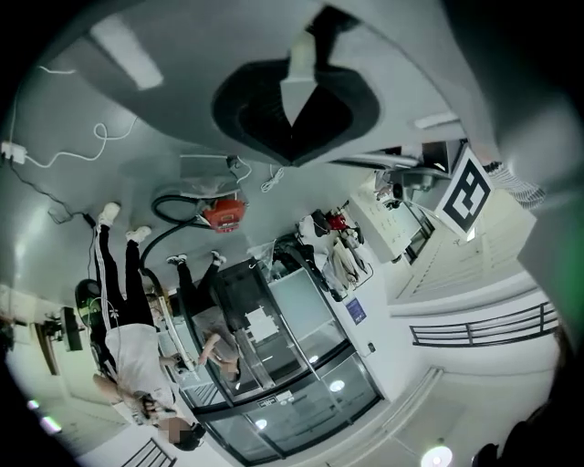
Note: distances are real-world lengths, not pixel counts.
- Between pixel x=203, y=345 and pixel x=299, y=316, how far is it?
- about 1.96 m
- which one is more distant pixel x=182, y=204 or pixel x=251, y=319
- pixel x=251, y=319
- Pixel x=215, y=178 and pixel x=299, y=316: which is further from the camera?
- pixel x=299, y=316
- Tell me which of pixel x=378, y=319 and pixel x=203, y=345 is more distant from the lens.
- pixel x=378, y=319
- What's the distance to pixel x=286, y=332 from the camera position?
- about 2.25 m
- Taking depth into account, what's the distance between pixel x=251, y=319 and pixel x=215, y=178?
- about 2.52 m
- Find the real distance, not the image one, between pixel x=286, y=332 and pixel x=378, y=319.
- about 1.84 m
